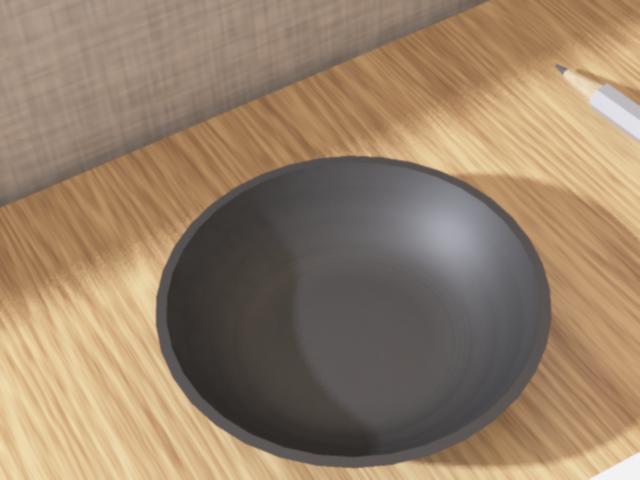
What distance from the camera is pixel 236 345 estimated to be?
31.1 centimetres

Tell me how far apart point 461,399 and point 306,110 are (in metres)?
0.13

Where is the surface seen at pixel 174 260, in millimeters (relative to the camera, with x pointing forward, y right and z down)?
(308, -41, 6)

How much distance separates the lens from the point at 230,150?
373 millimetres

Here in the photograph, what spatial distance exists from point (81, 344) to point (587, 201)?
0.16 meters

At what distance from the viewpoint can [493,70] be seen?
1.297ft

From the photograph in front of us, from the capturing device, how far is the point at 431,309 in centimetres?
31.9

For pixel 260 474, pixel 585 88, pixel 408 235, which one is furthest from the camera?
pixel 585 88

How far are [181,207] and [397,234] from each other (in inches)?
2.88

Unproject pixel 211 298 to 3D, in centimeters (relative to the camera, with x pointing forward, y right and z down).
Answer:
(31.4, -3.1, 1.7)

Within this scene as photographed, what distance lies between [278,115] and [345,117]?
0.02 metres

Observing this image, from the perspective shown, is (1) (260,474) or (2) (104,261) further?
(2) (104,261)

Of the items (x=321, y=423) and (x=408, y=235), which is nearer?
(x=321, y=423)

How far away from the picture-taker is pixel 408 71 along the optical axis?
397mm

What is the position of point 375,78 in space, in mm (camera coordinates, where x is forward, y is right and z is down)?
(395, 20, -58)

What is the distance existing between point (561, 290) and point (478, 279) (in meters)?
0.03

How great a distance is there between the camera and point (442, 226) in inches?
12.88

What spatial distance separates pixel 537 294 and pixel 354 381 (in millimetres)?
56

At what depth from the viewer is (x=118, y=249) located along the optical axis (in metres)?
0.34

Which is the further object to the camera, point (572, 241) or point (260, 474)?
point (572, 241)

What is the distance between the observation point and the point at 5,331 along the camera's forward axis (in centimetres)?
32.5

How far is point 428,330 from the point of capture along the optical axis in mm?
315

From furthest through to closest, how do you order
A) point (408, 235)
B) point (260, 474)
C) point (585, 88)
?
point (585, 88) > point (408, 235) > point (260, 474)
